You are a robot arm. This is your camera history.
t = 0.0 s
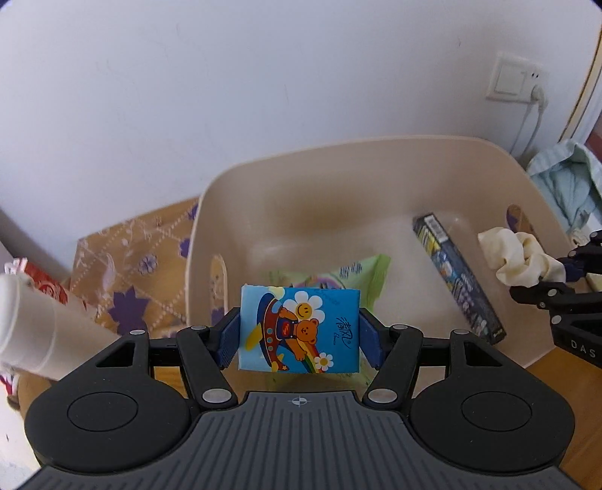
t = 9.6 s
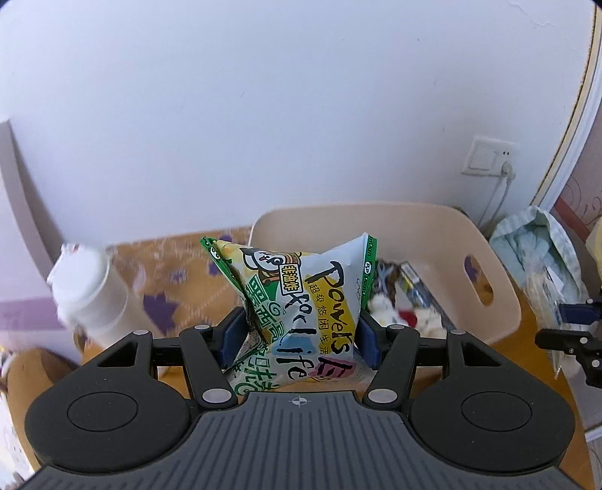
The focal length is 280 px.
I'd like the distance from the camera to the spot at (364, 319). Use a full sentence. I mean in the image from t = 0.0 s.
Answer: Relative to the camera, the spot at (364, 319) sits at a depth of 0.117 metres.
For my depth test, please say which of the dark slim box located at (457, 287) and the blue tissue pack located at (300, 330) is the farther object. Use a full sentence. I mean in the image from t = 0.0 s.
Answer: Seen from the camera, of the dark slim box located at (457, 287) and the blue tissue pack located at (300, 330) the further one is the dark slim box.
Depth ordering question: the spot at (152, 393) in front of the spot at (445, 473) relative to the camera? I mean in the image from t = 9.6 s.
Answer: nope
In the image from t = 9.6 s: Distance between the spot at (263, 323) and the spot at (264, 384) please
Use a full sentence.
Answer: The vector from the spot at (263, 323) to the spot at (264, 384) has a length of 0.028 metres.
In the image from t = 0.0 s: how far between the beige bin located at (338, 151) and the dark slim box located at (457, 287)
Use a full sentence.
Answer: The actual distance between the beige bin located at (338, 151) and the dark slim box located at (457, 287) is close to 0.188 metres.
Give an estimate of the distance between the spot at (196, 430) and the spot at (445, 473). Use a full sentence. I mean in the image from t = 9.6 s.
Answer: The straight-line distance between the spot at (196, 430) and the spot at (445, 473) is 0.050 metres.
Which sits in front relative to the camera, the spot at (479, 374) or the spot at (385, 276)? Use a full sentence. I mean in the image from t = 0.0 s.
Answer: Measured from the camera, the closer of the spot at (479, 374) and the spot at (385, 276) is the spot at (479, 374).
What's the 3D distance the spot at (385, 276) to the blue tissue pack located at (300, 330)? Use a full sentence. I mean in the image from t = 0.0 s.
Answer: Measured point to point, the spot at (385, 276) and the blue tissue pack located at (300, 330) are 0.195 metres apart.
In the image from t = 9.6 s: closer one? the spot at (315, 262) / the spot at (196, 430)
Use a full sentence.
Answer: Comparing how far the spot at (315, 262) and the spot at (196, 430) are from the camera, the nearer is the spot at (196, 430).
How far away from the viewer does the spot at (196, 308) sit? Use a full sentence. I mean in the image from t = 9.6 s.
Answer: Relative to the camera, the spot at (196, 308) sits at a depth of 0.336 metres.
